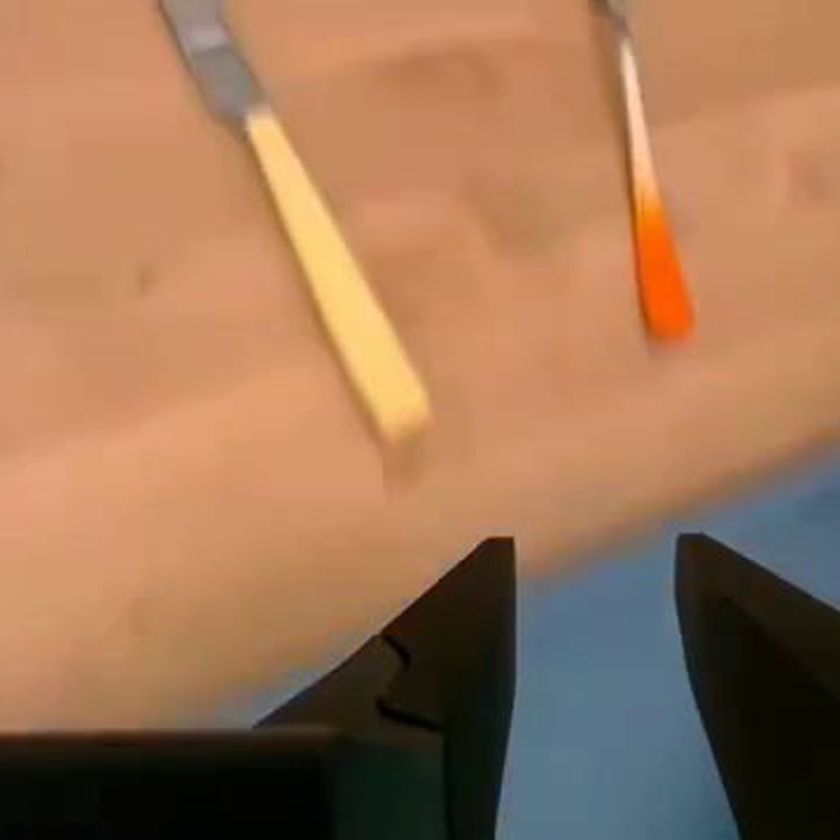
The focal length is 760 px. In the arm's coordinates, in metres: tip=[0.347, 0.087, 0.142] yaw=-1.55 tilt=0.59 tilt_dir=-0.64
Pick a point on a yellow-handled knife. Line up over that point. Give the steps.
Yellow-handled knife: pixel (376, 360)
Where the gripper would land: (374, 528)
Error right in the image ≈ -0.003 m
Error up in the image ≈ 0.056 m
Image right, in the arm's axes = (cos(yaw), sin(yaw)) = (cos(-1.55), sin(-1.55)) = (0.021, -1.000)
Image up, in the arm's axes = (-sin(yaw), cos(yaw)) = (1.000, 0.021)
Move = error right * image right + error up * image up = -0.003 * (0.021, -1.000) + 0.056 * (1.000, 0.021) = (0.056, 0.004) m
New position = tip + move = (0.347, 0.087) + (0.056, 0.004) = (0.403, 0.091) m
Length of the move = sqrt(0.056^2 + 0.004^2) = 0.056 m
Lined up to begin with (within 0.02 m)? 0.056 >= 0.02, so no
